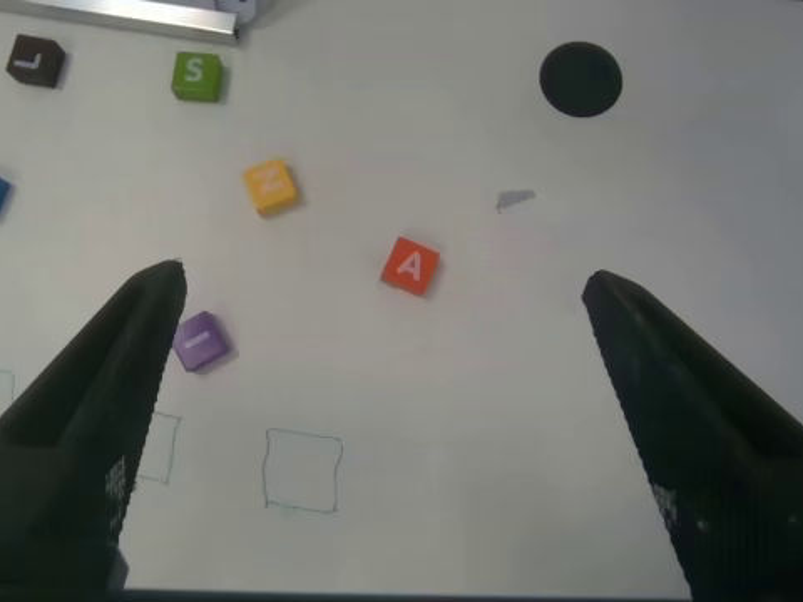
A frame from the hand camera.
Considering the gripper fingers open to 70 millimeters, is the green square narrow enough to fit between them?
yes
Tell me whether the green square needs to go down or up in the image to reach the yellow block @ 270,184.
down
In the robot's view, is the yellow block @ 270,184 wider than 10 millimeters?
yes
